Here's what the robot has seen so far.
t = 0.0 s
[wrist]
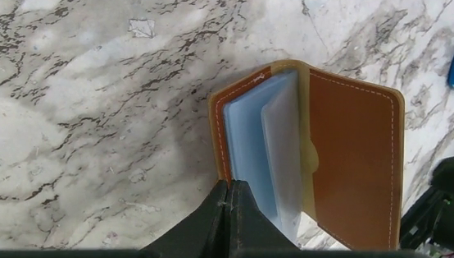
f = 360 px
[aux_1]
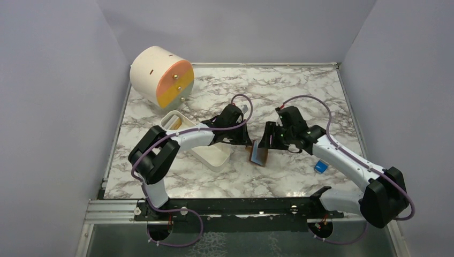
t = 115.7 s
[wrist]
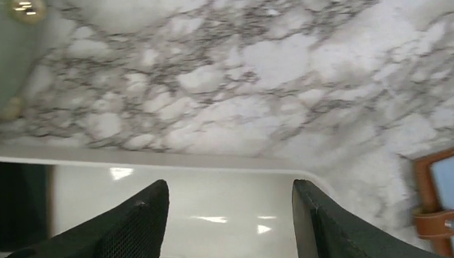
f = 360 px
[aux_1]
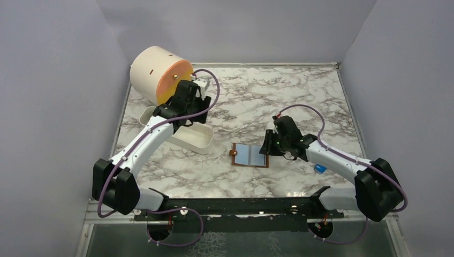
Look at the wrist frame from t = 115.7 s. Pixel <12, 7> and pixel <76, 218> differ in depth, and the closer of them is pixel <12, 7>.
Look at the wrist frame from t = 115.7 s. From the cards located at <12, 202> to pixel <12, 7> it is 16 cm.
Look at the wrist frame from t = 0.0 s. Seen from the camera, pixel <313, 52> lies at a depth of 22 cm.
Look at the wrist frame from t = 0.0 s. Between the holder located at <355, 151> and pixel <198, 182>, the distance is 9 cm.
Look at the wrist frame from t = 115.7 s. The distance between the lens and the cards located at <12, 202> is 32 cm.
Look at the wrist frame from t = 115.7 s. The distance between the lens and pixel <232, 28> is 31 cm.
